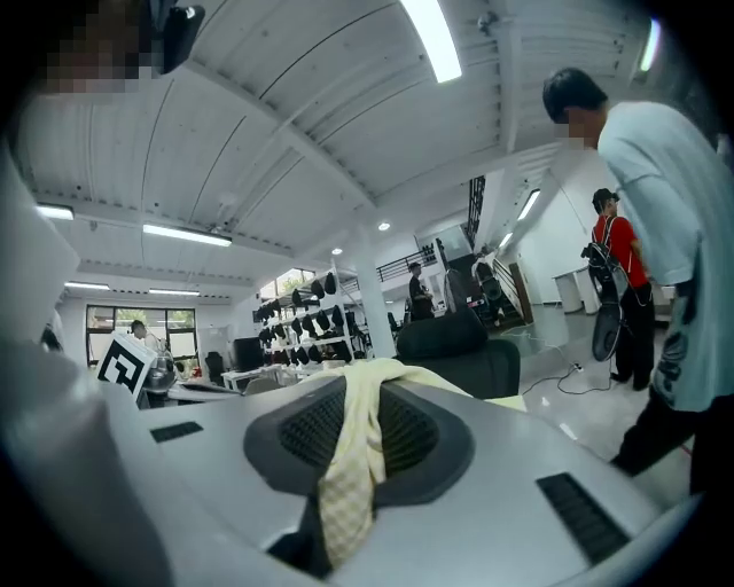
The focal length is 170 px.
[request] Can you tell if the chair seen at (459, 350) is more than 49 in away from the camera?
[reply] No
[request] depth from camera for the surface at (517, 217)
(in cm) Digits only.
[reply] 335.7
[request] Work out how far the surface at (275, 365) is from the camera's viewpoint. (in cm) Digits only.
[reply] 255.6
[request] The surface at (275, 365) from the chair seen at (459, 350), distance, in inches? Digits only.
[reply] 113.4
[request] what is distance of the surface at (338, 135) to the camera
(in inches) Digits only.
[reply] 54.0
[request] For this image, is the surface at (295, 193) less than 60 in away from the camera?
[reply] No
